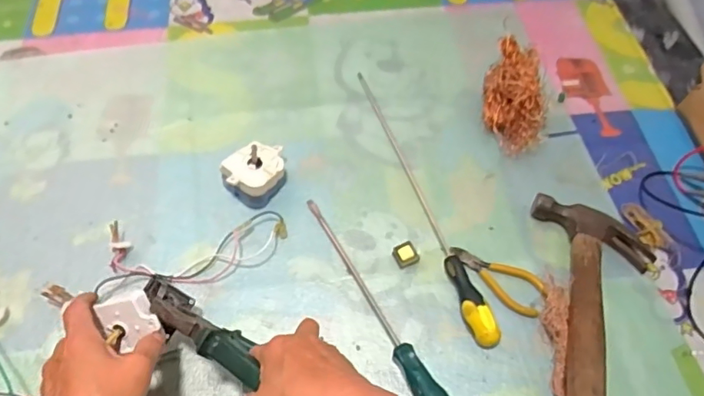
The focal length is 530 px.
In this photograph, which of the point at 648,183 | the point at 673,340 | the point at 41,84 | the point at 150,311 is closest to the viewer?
the point at 150,311

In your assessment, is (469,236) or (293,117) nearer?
(469,236)

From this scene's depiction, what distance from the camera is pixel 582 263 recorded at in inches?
20.97

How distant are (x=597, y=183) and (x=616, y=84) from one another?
0.169 metres

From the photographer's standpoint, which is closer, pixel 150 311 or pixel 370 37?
pixel 150 311

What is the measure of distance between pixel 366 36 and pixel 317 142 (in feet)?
0.627

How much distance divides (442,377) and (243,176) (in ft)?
0.959

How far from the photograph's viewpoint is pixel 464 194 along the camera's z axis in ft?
2.019

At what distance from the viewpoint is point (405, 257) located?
555mm

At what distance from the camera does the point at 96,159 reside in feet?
2.112

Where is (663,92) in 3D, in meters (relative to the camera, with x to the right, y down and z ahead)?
(0.409, -0.139, 0.695)

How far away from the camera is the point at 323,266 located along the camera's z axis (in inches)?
22.17

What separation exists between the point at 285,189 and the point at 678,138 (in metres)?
0.483

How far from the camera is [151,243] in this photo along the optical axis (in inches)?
22.95

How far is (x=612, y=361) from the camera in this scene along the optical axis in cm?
52.9

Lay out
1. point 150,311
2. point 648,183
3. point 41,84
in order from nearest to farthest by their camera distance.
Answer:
point 150,311 → point 648,183 → point 41,84

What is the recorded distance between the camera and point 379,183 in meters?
0.617

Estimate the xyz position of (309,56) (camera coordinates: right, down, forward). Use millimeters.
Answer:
(-58, -193, 720)

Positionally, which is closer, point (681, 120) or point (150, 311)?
point (150, 311)

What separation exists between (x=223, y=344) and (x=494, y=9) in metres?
0.602

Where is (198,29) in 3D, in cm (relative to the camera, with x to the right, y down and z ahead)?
(-21.8, -24.0, 75.4)

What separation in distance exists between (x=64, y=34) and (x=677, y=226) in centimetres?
83.1

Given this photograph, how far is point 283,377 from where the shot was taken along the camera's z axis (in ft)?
1.168
